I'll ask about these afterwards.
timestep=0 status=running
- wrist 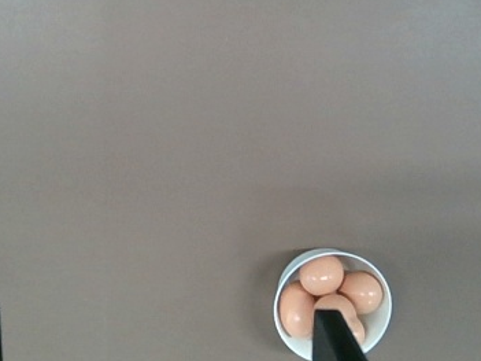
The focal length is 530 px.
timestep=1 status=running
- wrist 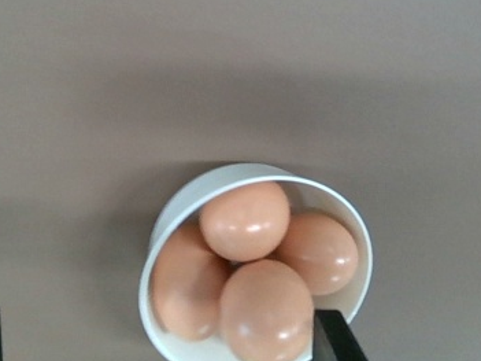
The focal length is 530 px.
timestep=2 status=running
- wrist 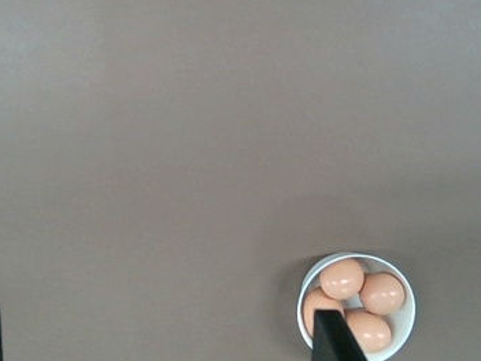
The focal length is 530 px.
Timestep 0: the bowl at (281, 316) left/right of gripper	right
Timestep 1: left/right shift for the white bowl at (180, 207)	right by 0.004m
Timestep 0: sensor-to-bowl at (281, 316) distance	0.530m
